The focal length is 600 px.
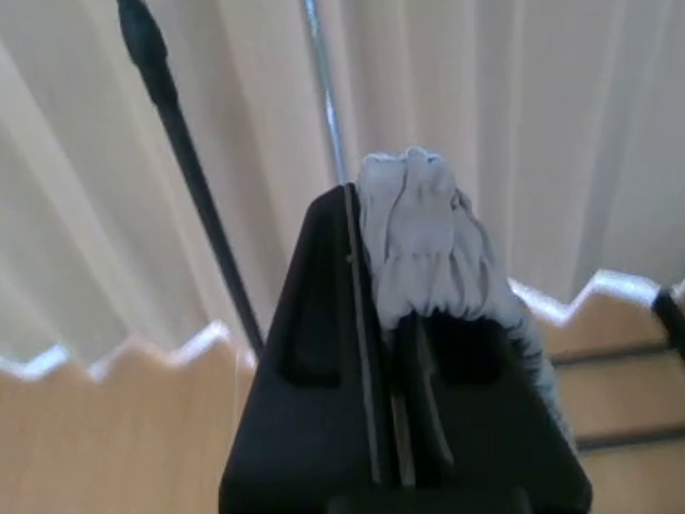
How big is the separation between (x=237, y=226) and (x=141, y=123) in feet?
0.868

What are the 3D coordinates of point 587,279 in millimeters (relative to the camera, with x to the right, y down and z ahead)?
(505, 45, 1241)

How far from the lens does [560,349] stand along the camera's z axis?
1.202m

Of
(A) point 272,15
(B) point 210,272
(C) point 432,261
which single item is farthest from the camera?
(B) point 210,272

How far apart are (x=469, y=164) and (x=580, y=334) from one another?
475 mm

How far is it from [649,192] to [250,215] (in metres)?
0.716

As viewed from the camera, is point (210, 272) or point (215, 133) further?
point (210, 272)

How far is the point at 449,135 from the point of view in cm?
94.3

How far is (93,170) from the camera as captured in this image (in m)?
0.907

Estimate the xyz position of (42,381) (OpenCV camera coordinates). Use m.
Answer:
(-0.662, 0.276, 1.317)

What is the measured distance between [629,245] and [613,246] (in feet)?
0.097

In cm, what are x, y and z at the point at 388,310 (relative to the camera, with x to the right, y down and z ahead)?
(0.7, 0.7, 8.4)

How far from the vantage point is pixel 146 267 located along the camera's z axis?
108.6 cm

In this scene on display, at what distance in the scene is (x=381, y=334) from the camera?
0.088 metres

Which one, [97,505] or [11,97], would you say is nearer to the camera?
[11,97]

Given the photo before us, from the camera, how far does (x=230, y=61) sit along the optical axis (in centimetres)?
84.9

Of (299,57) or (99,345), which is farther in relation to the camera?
(99,345)

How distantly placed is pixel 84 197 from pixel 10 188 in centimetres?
13.5

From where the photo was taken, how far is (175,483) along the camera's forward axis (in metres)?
1.134

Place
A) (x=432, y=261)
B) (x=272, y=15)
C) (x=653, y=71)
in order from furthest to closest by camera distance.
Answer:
(x=653, y=71) > (x=272, y=15) > (x=432, y=261)

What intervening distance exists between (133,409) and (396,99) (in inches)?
32.80

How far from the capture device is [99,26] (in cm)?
73.2

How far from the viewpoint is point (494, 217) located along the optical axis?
109.5cm
